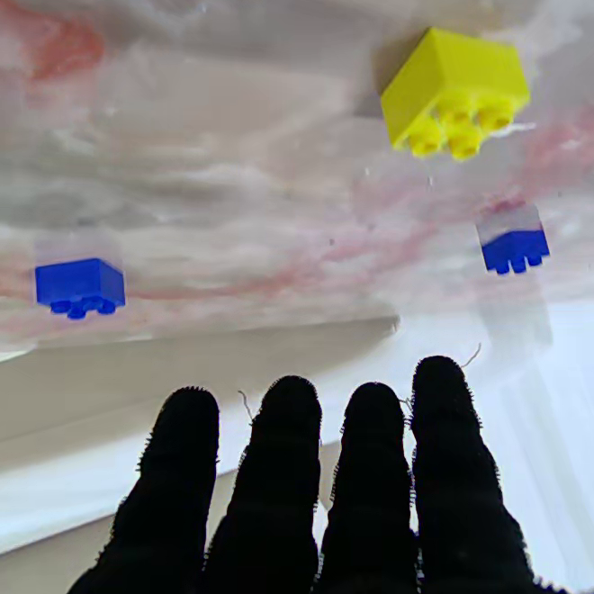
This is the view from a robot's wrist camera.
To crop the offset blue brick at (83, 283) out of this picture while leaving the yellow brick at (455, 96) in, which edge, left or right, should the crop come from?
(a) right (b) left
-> b
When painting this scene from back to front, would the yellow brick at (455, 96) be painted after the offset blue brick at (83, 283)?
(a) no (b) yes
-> b
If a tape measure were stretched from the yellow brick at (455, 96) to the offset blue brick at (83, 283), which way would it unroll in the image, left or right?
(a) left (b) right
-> a
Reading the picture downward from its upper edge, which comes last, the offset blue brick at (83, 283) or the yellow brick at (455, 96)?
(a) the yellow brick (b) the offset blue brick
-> b
